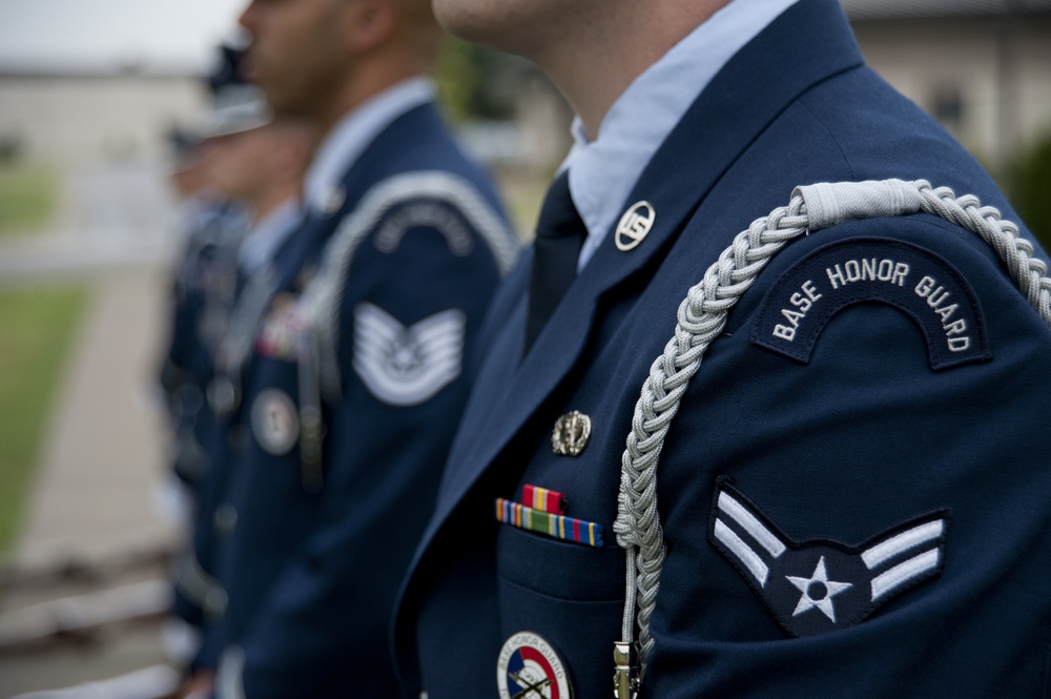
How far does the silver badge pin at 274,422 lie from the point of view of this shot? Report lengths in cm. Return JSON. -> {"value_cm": 120.7}
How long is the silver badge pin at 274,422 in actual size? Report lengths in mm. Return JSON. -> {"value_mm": 49}
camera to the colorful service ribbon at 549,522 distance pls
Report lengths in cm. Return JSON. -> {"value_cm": 86.5}
